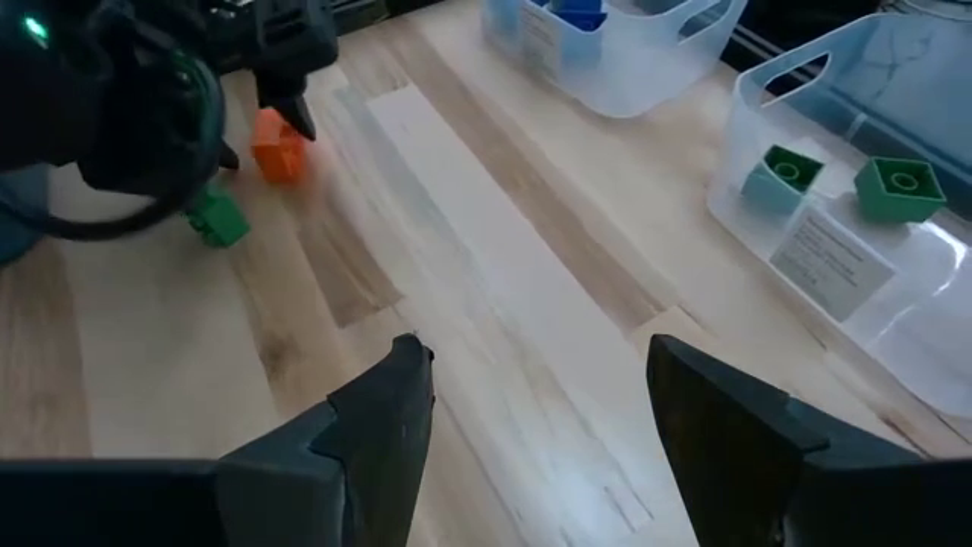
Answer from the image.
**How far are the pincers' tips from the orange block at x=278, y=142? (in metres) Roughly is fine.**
approx 0.29 metres

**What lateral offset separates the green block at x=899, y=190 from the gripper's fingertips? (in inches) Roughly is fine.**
Close to 9 inches right.

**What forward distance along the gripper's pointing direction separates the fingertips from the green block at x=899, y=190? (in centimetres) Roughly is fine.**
19 centimetres or so.

